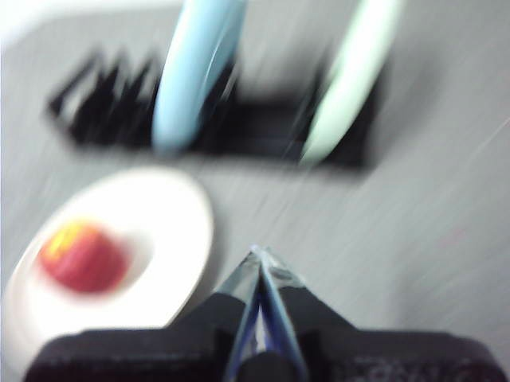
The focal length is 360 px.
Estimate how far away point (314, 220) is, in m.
0.363
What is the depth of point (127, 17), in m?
0.793
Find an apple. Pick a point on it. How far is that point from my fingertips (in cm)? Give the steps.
Where the fingertips would meet: at (261, 259), depth ≈ 13.4 cm
Apple: at (84, 256), depth ≈ 30.7 cm
Ahead = object depth − fingertip depth = 30.7 − 13.4 = 17.3 cm
Right of the fingertips ≈ -15.1 cm
Down from the fingertips ≈ 3.1 cm
Distance = √(ahead² + right² + down²) = √(17.3² + (-15.1)² + 3.1²) = 23.2 cm
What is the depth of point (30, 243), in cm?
41.6
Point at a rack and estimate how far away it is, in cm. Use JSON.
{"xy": [255, 128], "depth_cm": 46.7}
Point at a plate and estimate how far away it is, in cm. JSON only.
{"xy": [171, 231], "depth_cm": 37.5}
